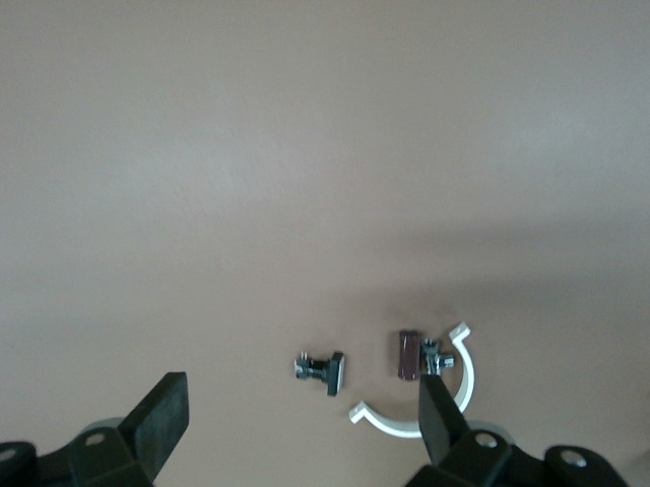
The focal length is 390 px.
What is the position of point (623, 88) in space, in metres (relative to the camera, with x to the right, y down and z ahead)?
(0.361, -0.195, 0.478)

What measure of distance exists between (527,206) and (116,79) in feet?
1.807

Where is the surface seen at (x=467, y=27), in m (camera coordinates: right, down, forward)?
(0.170, -0.268, 0.475)

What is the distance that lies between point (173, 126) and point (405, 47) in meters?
0.309

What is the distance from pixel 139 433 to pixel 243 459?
0.518m

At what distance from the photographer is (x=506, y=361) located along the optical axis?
20.82 inches

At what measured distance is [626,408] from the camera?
531 mm

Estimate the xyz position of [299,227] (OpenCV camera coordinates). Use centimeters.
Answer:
(-3.8, -2.6, 51.6)

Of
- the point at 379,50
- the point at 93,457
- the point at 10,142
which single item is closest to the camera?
the point at 93,457

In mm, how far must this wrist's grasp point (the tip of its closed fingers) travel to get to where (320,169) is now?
377

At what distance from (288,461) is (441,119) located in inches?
20.16

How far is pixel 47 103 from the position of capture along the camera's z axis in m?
0.506

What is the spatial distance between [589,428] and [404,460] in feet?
0.844

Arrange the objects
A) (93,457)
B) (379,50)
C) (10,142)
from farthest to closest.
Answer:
1. (10,142)
2. (379,50)
3. (93,457)

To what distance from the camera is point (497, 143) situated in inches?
19.39

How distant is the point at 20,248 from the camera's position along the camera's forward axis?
533 mm

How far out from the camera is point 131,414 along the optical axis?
11.8 cm

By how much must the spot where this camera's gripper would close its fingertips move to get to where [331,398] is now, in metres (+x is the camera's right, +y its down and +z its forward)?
(0.015, 0.147, 0.381)

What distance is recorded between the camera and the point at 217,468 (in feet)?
1.857

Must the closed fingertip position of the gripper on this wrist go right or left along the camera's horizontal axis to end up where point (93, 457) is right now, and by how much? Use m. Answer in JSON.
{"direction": "left", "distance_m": 0.048}

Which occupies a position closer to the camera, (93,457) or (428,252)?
(93,457)

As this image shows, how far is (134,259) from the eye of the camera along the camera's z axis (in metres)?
0.529

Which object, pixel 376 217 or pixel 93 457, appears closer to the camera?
pixel 93 457

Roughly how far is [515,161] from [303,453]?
489 millimetres

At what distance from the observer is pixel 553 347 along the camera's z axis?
0.524m

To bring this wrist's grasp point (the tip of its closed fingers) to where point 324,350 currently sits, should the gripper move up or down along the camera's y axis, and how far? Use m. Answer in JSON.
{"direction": "down", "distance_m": 0.078}

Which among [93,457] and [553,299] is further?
[553,299]
